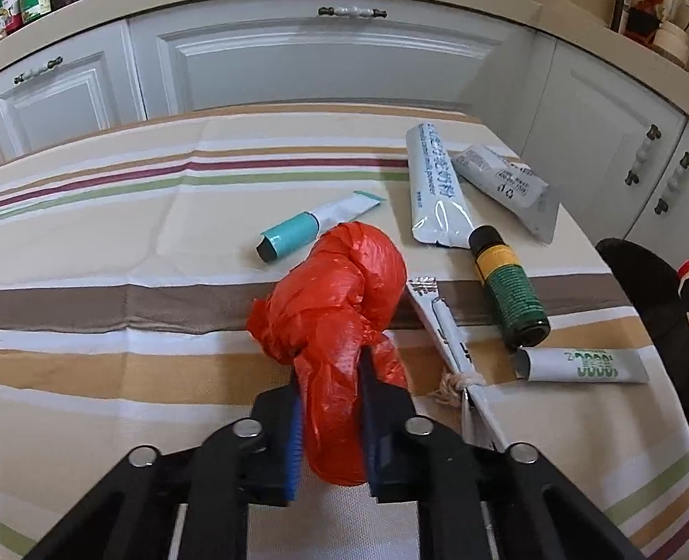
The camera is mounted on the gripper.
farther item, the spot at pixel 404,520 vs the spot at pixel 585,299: spot at pixel 585,299
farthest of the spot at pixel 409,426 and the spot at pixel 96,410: spot at pixel 96,410
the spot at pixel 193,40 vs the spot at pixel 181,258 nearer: spot at pixel 181,258
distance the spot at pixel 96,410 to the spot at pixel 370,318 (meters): 0.13
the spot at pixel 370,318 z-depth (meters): 0.13
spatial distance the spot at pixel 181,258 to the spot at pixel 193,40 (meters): 0.52
